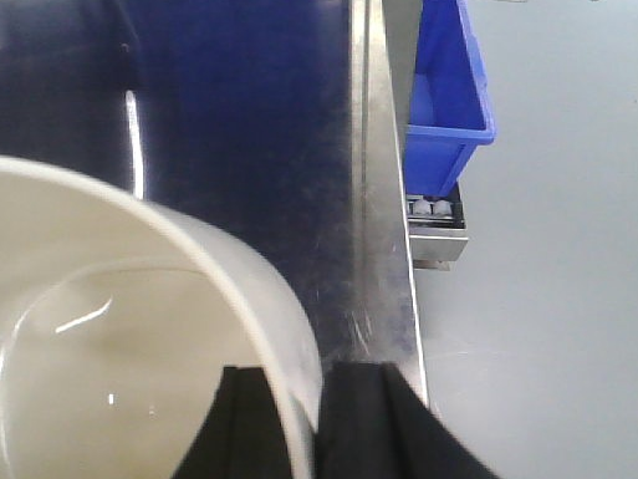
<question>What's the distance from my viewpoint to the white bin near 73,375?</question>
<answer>17.2 cm</answer>
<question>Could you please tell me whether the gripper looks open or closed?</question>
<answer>The gripper looks nearly closed, with its black jaws close together.</answer>
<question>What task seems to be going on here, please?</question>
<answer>Apparently handling a pale, round-rimmed object.</answer>
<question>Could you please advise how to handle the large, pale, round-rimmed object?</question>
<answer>Grip its rim gently and keep it steady.</answer>
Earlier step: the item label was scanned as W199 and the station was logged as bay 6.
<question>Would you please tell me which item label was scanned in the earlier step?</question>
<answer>The item label scanned earlier was W199.</answer>
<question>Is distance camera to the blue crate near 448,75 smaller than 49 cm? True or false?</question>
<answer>false</answer>
